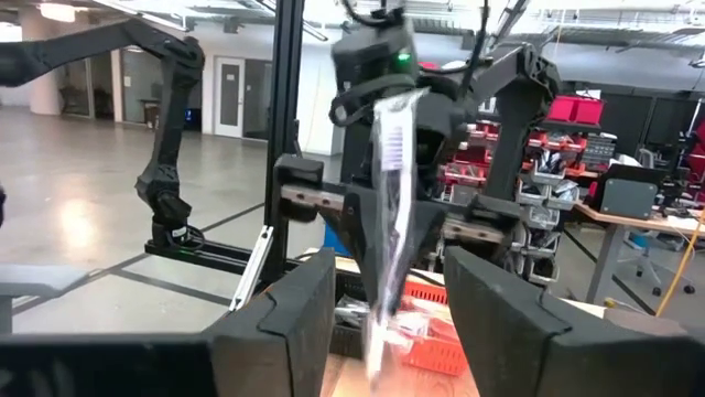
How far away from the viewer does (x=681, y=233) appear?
67.00 inches

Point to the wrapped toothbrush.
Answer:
[392, 165]

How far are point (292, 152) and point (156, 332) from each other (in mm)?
1623

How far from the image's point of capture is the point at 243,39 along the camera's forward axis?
4.903 metres

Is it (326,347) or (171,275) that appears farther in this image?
(171,275)

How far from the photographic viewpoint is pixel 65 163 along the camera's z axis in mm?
4365

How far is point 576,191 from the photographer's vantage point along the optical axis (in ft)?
6.341

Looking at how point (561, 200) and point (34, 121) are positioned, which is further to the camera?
point (34, 121)

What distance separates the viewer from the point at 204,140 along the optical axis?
537.5 cm

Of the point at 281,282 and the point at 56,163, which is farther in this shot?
the point at 56,163

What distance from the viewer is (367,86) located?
27.7cm

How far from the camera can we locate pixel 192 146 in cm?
530.8

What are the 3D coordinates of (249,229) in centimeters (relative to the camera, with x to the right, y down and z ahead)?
(-91.5, 26.4, 309.9)

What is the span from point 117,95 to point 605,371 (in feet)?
20.295

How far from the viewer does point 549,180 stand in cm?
192.5

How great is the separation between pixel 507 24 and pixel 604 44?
1151 millimetres

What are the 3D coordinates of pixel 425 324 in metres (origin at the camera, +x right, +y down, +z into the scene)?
(0.085, 0.150, 0.425)

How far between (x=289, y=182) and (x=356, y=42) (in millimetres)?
120
